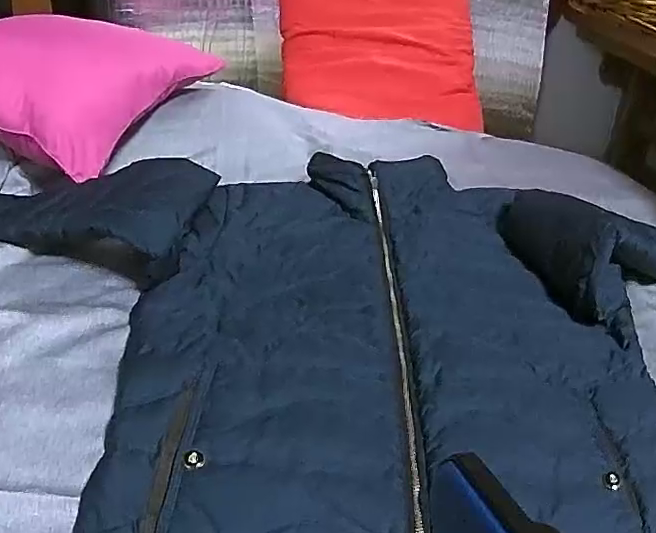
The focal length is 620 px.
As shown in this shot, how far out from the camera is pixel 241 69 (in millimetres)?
1317

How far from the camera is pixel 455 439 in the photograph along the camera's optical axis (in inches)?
16.63

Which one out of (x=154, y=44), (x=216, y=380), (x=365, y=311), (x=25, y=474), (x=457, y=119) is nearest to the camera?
(x=25, y=474)

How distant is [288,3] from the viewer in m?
1.182

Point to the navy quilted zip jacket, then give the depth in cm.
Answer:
(377, 396), 45.4 cm

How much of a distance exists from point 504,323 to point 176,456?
0.314 meters

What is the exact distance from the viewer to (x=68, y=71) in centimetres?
73.8

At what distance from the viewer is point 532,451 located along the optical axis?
0.418m

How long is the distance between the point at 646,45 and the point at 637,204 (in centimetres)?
28.9

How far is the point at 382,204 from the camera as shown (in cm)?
70.7

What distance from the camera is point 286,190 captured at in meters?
0.732

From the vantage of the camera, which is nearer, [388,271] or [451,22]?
[388,271]

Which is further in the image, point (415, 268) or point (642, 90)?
point (642, 90)

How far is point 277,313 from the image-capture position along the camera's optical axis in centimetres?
54.0

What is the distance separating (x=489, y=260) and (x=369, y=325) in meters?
0.186

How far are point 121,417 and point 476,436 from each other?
10.04 inches

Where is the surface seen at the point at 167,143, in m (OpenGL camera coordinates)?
(-0.230, 0.182, -0.865)

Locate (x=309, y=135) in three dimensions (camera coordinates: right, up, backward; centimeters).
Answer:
(-2.5, 20.8, -97.1)
